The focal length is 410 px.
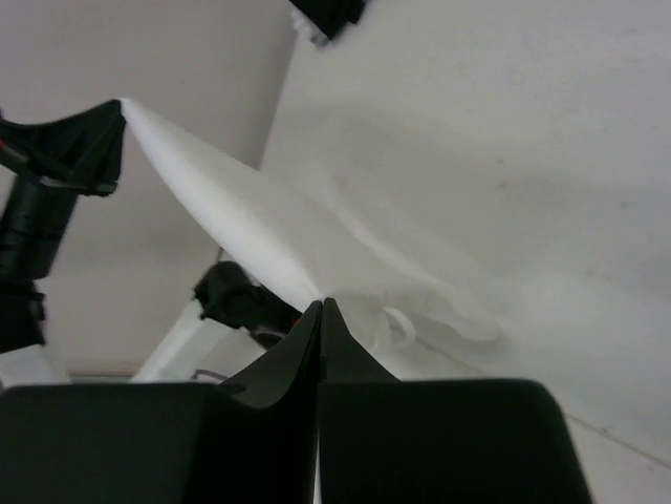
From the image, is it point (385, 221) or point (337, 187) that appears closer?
point (385, 221)

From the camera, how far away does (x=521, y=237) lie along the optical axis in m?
0.39

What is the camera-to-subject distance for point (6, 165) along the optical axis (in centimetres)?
37.8

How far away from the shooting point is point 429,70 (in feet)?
1.73

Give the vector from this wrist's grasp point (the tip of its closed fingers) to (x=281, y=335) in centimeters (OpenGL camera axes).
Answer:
(-8.1, -10.3, -48.6)

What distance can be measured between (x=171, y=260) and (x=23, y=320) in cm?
40.8

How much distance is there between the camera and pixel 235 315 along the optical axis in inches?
21.99

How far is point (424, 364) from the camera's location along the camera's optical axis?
0.44 m

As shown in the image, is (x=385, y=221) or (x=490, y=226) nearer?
(x=490, y=226)

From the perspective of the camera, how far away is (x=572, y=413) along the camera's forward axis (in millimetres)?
328

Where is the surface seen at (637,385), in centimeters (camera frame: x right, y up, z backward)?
(22.0, -9.5, -29.9)

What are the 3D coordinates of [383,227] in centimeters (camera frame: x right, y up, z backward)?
(5.9, 3.7, -53.6)

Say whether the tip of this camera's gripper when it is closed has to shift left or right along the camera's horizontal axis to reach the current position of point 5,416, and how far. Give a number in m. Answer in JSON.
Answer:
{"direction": "left", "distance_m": 0.022}

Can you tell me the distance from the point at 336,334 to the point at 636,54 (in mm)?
394

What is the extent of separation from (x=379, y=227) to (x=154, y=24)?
553 mm

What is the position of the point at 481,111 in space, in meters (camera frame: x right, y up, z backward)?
(0.159, 0.158, -0.451)

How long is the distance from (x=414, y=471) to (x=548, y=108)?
44.2 cm

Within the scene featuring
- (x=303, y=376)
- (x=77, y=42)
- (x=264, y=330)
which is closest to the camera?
(x=303, y=376)

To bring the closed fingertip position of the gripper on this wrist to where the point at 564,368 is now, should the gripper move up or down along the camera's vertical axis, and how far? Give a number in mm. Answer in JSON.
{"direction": "down", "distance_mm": 74}

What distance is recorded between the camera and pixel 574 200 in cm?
35.9

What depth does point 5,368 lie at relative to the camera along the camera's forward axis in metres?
0.44

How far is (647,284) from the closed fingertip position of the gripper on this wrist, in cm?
28.6

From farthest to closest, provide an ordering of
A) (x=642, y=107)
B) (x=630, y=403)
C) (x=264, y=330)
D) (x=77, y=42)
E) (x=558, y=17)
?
(x=77, y=42)
(x=264, y=330)
(x=558, y=17)
(x=642, y=107)
(x=630, y=403)

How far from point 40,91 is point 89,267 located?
0.969 ft

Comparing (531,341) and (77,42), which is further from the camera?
(77,42)

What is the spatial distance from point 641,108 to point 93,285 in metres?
0.83

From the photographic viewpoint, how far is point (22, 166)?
1.226 ft
